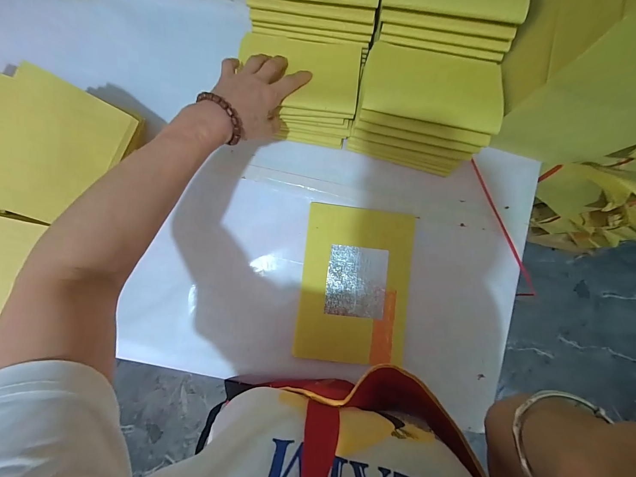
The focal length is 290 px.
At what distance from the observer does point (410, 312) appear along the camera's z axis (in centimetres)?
43.6

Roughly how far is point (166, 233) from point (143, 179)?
0.667 ft

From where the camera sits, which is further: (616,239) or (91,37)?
(616,239)

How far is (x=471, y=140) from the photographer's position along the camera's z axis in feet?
1.151

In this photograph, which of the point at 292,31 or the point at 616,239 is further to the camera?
the point at 616,239

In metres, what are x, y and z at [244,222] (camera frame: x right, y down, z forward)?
(-0.114, -0.025, 0.445)

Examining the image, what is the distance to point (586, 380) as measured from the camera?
4.451 feet

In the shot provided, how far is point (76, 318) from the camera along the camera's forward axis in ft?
0.648

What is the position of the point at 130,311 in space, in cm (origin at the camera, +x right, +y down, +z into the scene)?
(-26.8, 10.4, 41.2)

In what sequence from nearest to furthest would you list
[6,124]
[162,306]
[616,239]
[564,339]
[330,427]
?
[330,427], [6,124], [162,306], [616,239], [564,339]

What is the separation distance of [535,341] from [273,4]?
171.8cm

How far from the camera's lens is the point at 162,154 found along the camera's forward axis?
0.268m

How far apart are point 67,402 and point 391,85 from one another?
0.427 m

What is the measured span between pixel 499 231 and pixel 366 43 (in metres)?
0.334

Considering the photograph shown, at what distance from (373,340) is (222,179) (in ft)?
1.095

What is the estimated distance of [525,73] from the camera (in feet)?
1.038

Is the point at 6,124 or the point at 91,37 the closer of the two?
the point at 6,124

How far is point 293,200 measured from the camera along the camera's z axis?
1.476ft

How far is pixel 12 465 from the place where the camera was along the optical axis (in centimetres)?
13.4

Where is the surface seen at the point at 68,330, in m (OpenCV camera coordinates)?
(-0.166, 0.061, 0.192)

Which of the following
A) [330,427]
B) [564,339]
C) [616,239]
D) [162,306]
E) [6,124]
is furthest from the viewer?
[564,339]

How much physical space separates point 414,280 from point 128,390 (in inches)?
55.76

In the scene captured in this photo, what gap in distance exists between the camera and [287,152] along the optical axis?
0.447 meters
